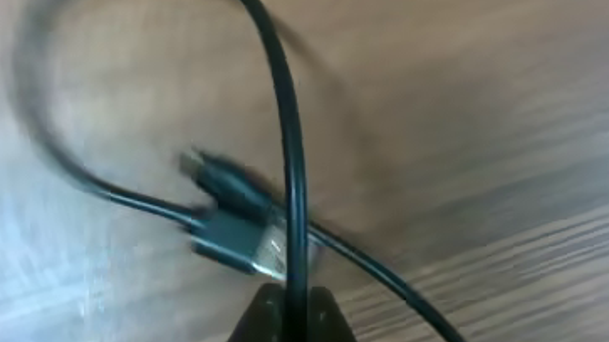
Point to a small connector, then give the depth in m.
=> (x=240, y=242), 0.149 m
